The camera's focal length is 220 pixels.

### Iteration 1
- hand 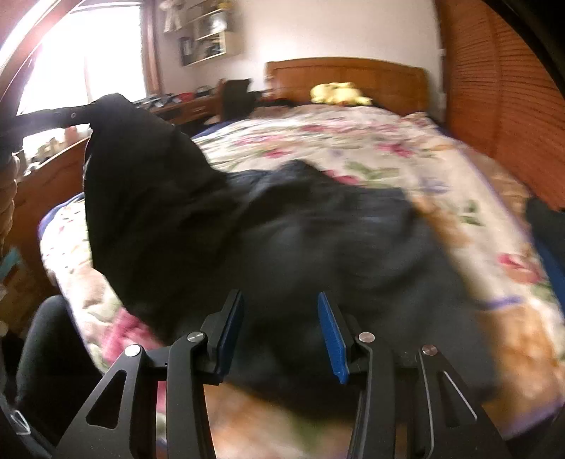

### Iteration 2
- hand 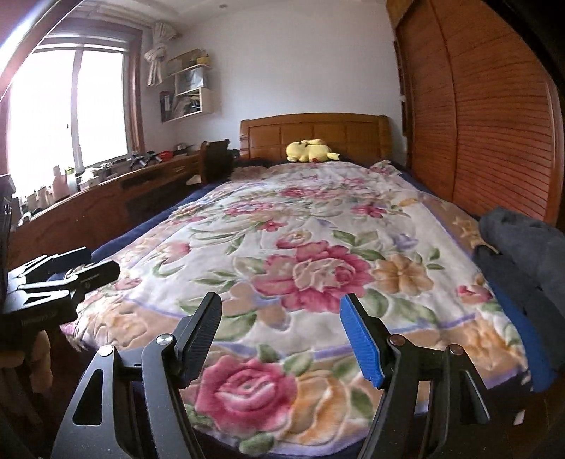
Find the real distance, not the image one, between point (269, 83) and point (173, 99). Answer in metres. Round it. 1.0
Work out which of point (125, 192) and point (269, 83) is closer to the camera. point (125, 192)
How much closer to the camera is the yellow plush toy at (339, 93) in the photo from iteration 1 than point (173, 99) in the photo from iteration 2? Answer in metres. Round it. 0.4
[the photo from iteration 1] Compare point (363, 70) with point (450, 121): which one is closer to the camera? point (450, 121)
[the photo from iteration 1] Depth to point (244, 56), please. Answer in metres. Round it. 1.5
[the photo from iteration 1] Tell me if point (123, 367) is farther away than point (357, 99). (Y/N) N
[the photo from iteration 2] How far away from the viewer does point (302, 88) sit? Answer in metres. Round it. 1.7
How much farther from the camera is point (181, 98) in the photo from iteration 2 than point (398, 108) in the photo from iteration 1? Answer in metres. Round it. 0.4
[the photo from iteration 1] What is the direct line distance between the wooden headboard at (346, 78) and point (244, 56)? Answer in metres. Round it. 1.0
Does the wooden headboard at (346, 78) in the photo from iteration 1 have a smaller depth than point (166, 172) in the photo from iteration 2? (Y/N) Y
